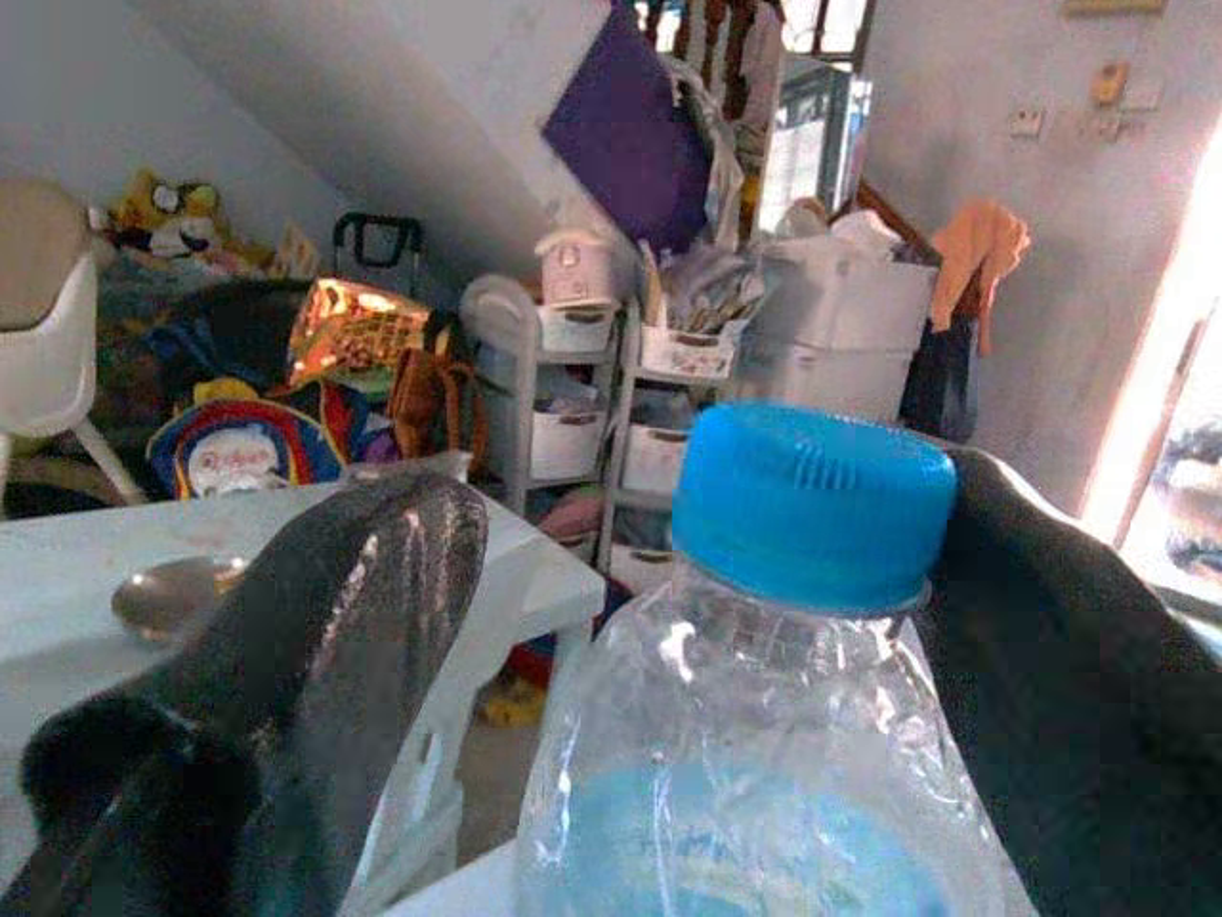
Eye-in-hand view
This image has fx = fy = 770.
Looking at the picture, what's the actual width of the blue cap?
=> 2.9 centimeters
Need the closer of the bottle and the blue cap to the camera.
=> the blue cap
